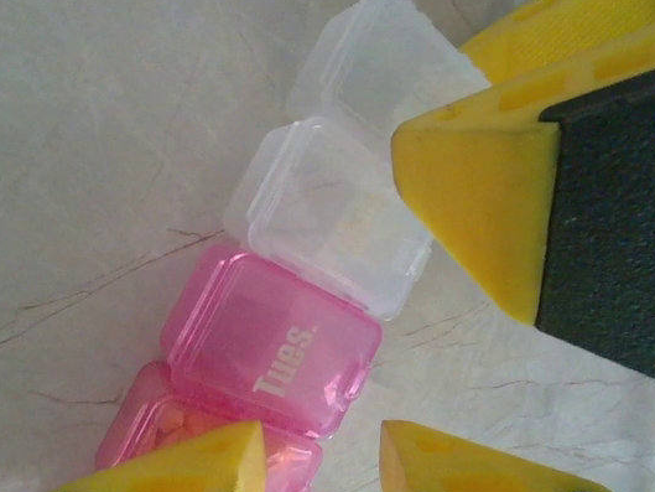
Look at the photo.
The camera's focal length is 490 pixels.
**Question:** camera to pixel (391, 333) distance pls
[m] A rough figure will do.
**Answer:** I'd estimate 0.13 m.

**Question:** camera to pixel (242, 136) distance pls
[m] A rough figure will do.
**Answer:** I'd estimate 0.11 m.

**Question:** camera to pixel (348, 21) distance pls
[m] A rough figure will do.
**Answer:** I'd estimate 0.10 m.

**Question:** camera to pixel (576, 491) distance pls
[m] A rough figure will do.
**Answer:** I'd estimate 0.06 m.

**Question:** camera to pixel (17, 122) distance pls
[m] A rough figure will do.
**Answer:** I'd estimate 0.09 m.

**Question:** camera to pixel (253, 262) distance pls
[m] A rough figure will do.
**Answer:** I'd estimate 0.09 m.

